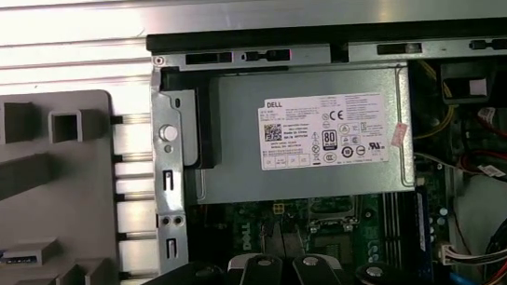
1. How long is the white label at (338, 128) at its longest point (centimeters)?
7.7 cm
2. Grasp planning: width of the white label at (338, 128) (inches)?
1.6 in
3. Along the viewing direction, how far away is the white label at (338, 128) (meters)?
0.223 m
